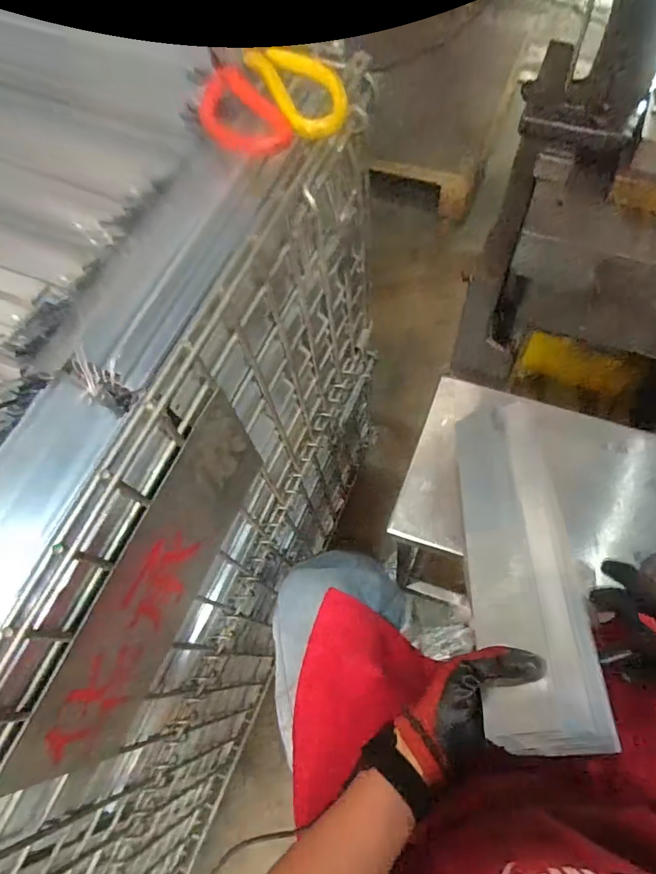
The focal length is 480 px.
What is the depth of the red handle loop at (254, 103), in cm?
36.4
